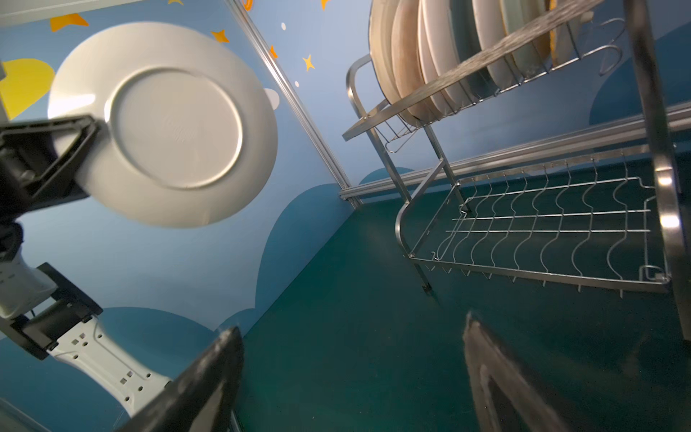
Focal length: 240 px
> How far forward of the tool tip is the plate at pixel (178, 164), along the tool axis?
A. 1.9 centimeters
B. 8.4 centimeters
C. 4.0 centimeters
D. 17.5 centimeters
D. 17.5 centimeters
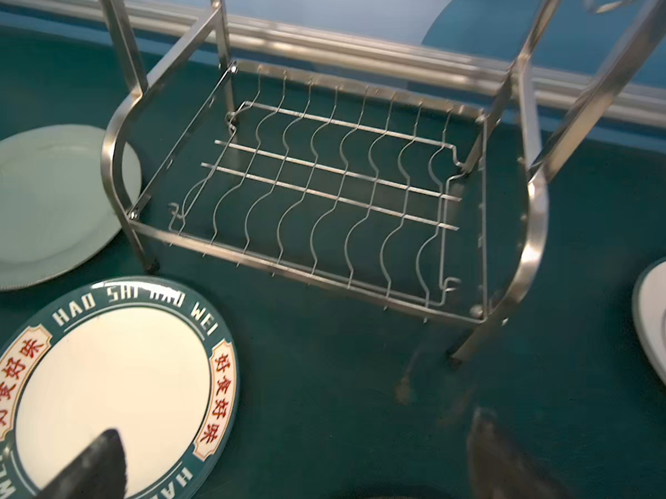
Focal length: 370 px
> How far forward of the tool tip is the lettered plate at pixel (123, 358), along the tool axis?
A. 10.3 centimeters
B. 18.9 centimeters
B. 18.9 centimeters
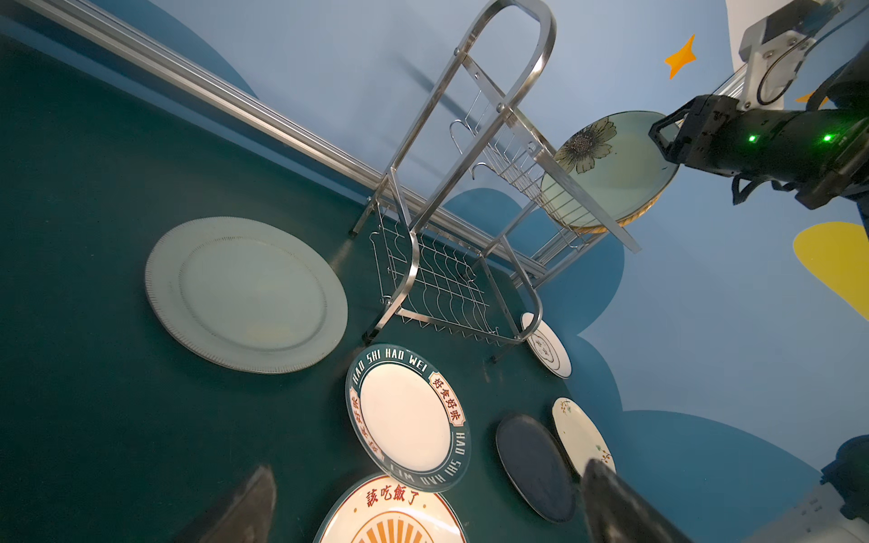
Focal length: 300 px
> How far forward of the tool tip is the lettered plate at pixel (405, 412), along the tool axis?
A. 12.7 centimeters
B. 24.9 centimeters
B. 24.9 centimeters
